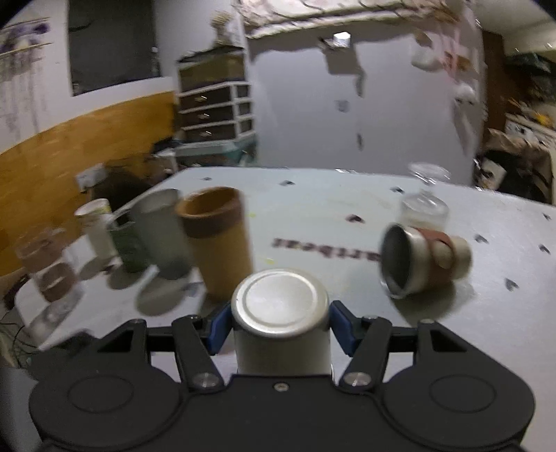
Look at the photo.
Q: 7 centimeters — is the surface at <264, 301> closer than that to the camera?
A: no
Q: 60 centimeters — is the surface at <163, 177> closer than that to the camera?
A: no
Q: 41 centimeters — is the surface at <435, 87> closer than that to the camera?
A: no
